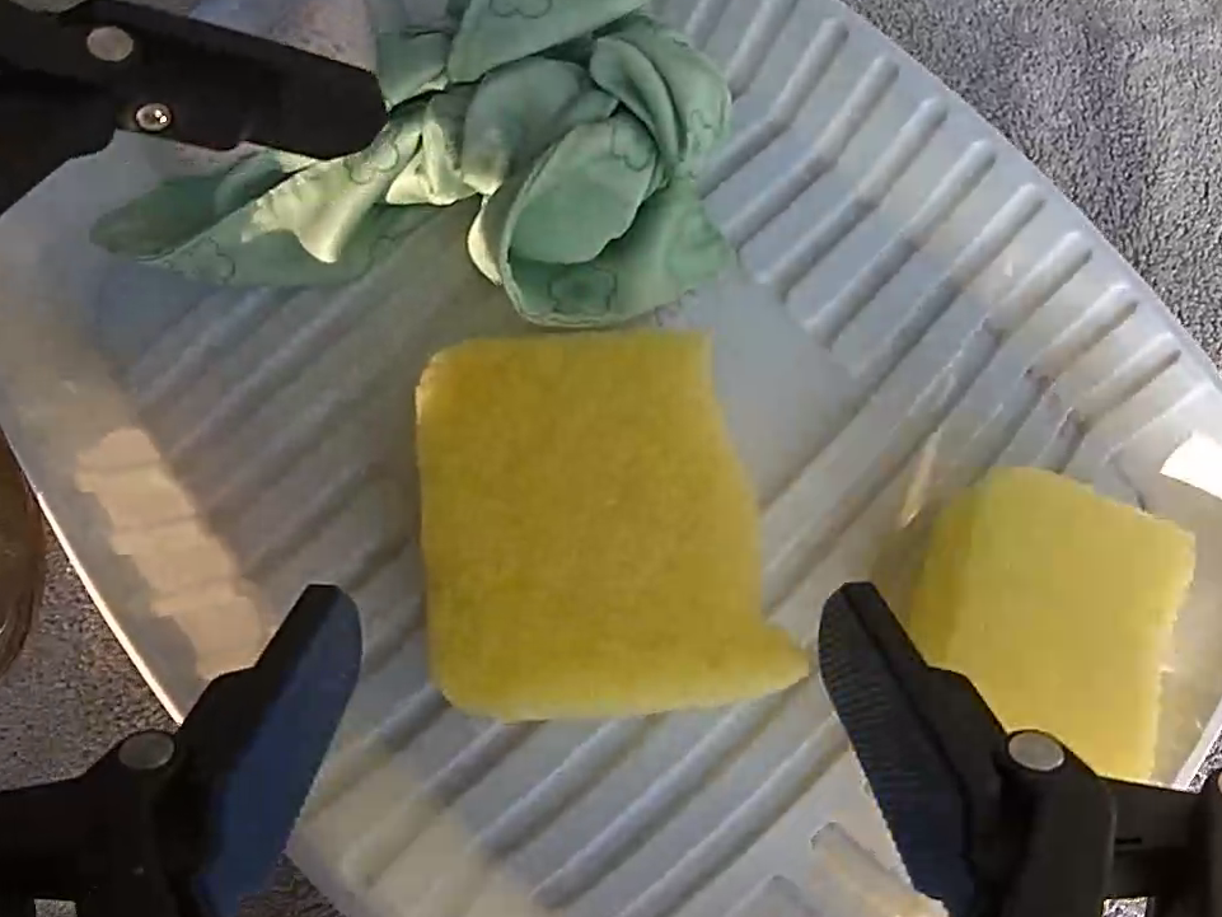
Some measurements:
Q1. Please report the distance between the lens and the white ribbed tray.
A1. about 124 mm

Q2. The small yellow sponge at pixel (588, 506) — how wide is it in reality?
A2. about 50 mm

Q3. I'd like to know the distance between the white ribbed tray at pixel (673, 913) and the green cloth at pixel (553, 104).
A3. about 152 mm

